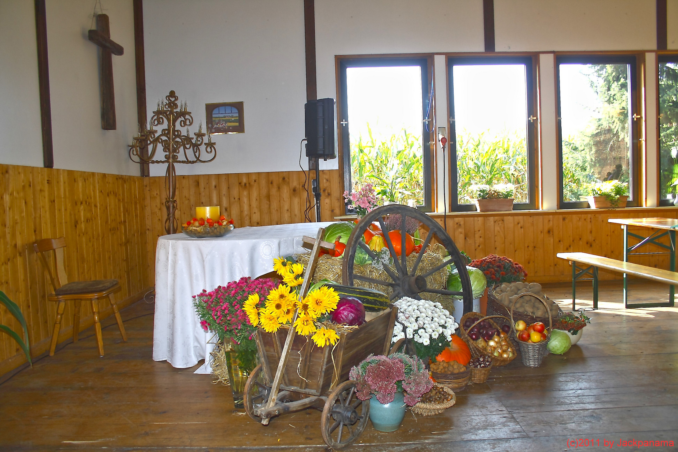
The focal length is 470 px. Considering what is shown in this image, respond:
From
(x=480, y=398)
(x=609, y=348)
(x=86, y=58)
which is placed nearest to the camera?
(x=480, y=398)

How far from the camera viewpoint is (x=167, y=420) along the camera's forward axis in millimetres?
2174

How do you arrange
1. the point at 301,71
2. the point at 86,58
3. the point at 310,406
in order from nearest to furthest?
the point at 310,406, the point at 86,58, the point at 301,71

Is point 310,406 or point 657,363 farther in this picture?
point 657,363

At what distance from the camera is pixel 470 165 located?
17.6 feet

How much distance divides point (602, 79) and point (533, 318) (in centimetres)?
390

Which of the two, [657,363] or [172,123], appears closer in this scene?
[657,363]

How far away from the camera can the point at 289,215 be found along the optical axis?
5254 mm

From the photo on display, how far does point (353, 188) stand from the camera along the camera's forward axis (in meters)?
5.36

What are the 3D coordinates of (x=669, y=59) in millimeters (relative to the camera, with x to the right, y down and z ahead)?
(3840, -1941, 5438)

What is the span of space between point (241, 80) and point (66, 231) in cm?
250

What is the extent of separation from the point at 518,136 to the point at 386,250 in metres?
3.52

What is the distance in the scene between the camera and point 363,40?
5238 mm

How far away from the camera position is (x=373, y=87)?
536 centimetres

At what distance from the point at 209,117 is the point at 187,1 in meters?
1.30

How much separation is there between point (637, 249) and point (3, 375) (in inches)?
234

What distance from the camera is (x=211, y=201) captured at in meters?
5.24

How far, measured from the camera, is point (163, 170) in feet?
17.2

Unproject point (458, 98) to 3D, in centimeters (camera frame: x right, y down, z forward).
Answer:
(137, -147, 538)

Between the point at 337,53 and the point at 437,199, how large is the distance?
6.53 feet

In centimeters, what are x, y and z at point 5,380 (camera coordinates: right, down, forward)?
(-195, 90, 273)

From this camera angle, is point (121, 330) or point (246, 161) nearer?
point (121, 330)

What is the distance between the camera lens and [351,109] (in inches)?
211
